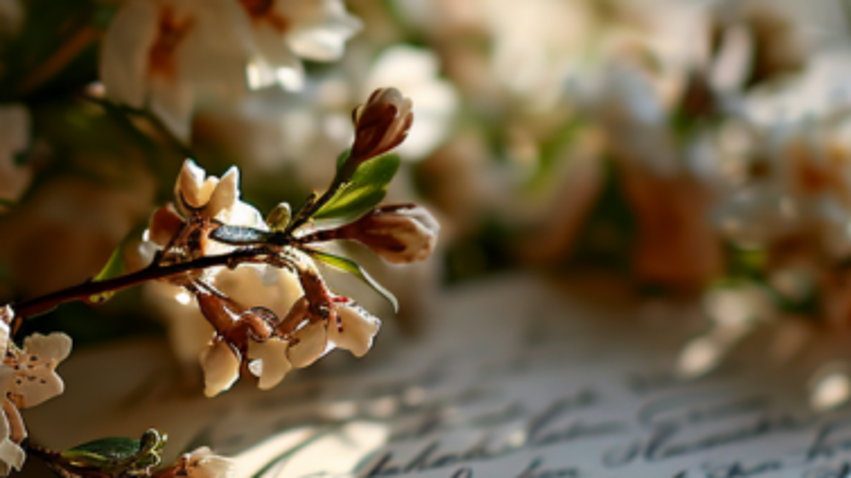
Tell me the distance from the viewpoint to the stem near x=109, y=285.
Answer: 9.9 inches
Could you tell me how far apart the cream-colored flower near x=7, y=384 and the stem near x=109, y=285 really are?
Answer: 0.7 inches
